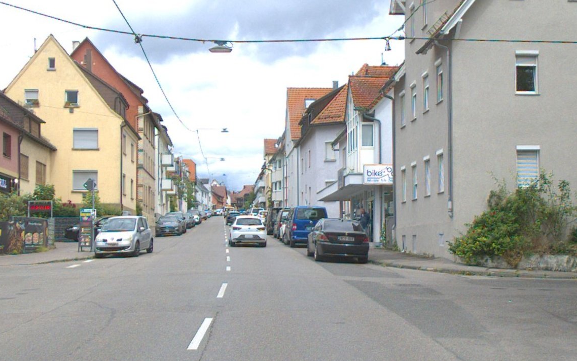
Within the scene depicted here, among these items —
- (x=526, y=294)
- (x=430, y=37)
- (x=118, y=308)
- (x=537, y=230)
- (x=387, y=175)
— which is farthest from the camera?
(x=387, y=175)

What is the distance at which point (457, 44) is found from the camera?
26570 mm

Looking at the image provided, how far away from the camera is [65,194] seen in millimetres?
59023

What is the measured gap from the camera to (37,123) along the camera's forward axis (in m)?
55.4

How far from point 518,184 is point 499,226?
5.73 ft

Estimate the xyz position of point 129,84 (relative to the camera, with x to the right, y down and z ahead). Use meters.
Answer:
(-15.28, -8.78, 79.59)

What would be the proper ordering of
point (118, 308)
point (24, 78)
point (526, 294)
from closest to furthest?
point (118, 308)
point (526, 294)
point (24, 78)

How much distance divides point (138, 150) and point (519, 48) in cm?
5340

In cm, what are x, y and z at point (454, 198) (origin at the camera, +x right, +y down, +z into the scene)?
(536, 56, 2635)

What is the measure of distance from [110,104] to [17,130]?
14.0 m

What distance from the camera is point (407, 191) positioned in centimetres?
3310

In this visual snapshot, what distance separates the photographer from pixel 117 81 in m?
76.0

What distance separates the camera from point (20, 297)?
1780 cm

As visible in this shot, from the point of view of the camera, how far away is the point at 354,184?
41.9m

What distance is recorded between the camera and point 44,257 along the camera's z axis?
31671 mm

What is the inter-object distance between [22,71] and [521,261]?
44165mm

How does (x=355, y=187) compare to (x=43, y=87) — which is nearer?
(x=355, y=187)

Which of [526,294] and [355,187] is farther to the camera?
[355,187]

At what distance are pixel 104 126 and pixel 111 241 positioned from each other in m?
28.9

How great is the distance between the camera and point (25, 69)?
59293 millimetres

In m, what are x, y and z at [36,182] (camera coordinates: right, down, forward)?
(-16.64, 0.13, 54.50)

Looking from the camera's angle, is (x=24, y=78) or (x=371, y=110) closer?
(x=371, y=110)

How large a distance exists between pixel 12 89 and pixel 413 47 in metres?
36.7
